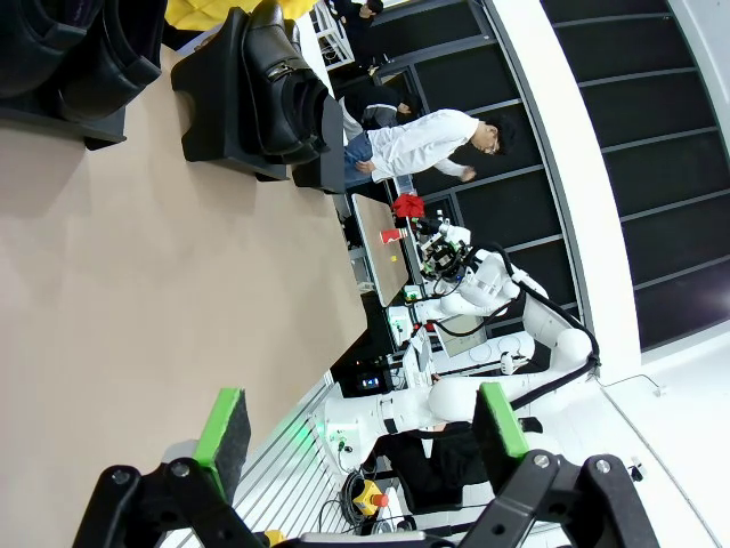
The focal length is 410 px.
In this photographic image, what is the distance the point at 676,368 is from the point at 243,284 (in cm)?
473.8

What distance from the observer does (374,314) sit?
6.817ft

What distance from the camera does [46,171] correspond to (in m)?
0.286

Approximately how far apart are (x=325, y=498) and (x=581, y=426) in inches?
134.56

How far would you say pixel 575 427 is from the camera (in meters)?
3.425

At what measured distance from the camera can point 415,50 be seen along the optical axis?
432.8 centimetres

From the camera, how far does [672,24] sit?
3.174 m

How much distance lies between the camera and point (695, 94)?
3291mm

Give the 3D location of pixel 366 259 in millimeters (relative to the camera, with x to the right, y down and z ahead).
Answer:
(14, -105, 2099)

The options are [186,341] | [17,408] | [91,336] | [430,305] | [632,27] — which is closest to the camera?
[17,408]

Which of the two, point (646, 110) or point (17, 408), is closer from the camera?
point (17, 408)

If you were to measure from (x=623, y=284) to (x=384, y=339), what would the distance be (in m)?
3.314

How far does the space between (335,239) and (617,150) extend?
158.90 inches

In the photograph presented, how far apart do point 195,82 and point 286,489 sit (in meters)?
0.779

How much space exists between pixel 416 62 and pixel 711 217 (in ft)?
12.902

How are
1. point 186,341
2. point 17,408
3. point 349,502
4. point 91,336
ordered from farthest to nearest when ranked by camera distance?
point 349,502 → point 186,341 → point 91,336 → point 17,408

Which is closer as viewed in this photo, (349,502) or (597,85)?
(349,502)

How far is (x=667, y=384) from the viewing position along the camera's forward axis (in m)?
3.357

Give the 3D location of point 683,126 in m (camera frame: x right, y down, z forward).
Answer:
(3.605, -1.737, 3.425)

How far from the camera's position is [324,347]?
0.849 metres

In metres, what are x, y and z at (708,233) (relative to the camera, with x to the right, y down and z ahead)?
(3.987, -0.542, 3.566)

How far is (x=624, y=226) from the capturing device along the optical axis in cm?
386.1

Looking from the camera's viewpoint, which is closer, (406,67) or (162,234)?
(162,234)
